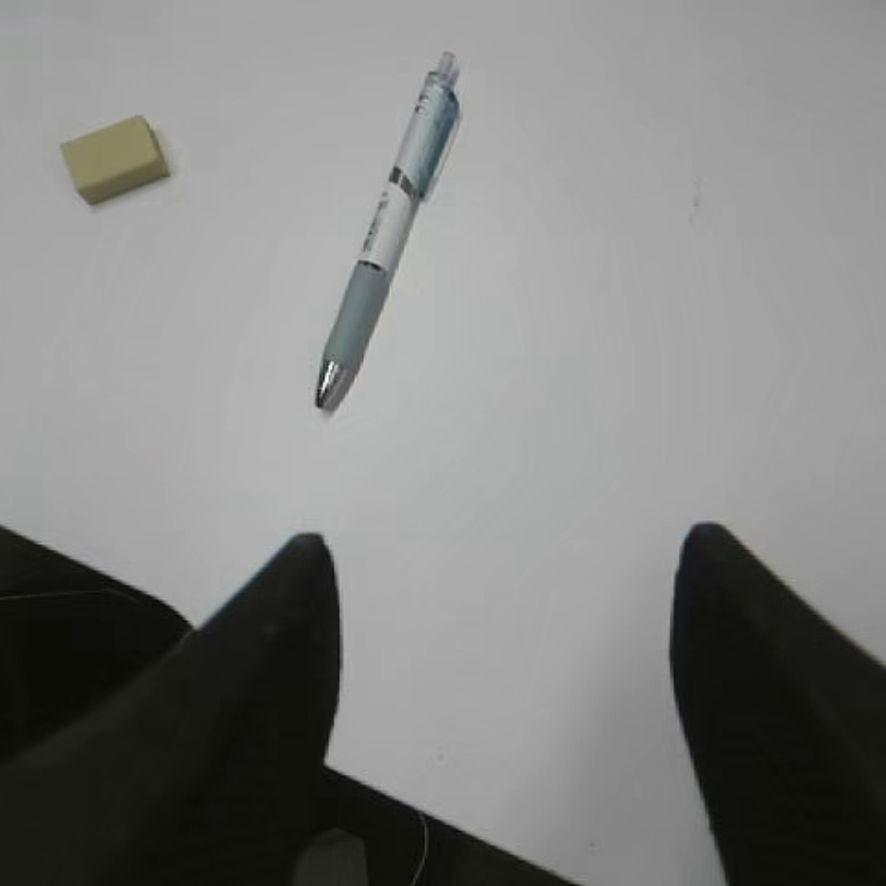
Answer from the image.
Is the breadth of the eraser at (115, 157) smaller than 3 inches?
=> Yep
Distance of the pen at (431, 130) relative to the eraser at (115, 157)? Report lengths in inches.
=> Close to 4.5 inches.
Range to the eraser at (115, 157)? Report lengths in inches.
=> The camera is 13.0 inches from the eraser at (115, 157).
